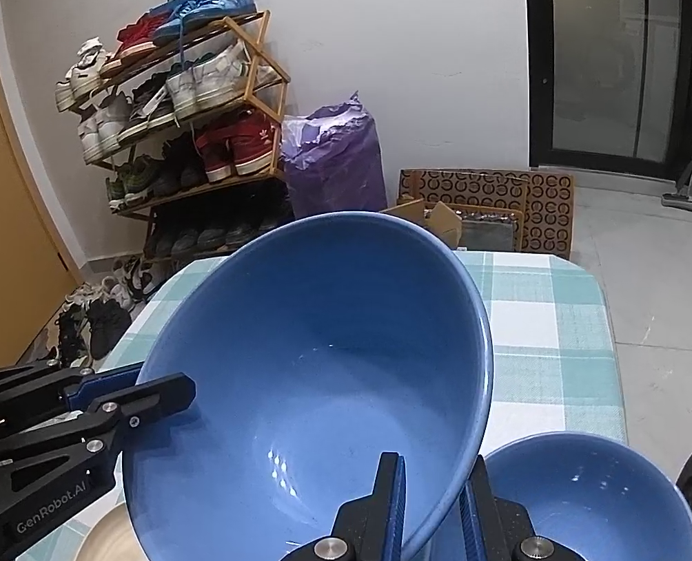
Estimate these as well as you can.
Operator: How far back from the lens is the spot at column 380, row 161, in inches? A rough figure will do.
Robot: 45
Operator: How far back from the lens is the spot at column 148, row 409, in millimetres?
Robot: 175
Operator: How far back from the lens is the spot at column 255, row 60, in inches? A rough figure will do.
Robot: 39
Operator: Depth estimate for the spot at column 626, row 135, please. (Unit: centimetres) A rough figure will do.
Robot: 146
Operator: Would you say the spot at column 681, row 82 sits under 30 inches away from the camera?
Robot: no
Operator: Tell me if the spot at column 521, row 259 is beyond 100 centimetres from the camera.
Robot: no
